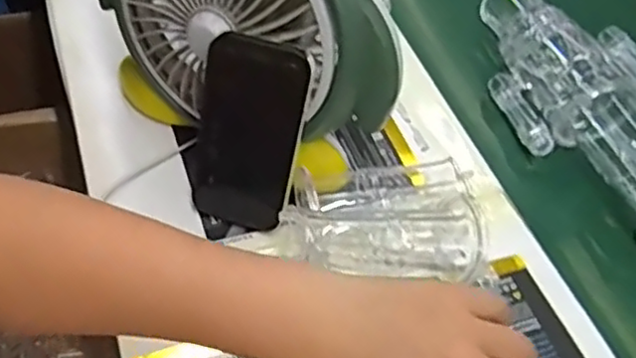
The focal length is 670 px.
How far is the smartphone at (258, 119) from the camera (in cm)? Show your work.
Edge pixels: (263, 39), (231, 227)
Real size across the view ≈ 14.2 cm
Size in pixels = √((263 − 231)² + (227 − 39)²) = 191 px
Depth = focal length × real size ÷ size in pixels = 670 × 14.2 ÷ 191 = 49.8 cm
